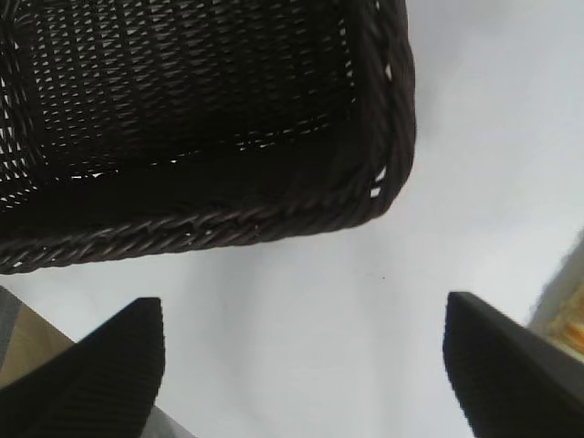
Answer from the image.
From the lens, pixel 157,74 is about 33.0 cm away.
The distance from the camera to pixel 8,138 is 33.4 cm.
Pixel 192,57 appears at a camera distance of 32.3 cm.
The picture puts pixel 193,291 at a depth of 36.5 cm.
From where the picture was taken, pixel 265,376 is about 35.6 cm away.
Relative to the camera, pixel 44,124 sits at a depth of 35.1 cm.
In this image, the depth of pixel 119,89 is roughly 33.8 cm.
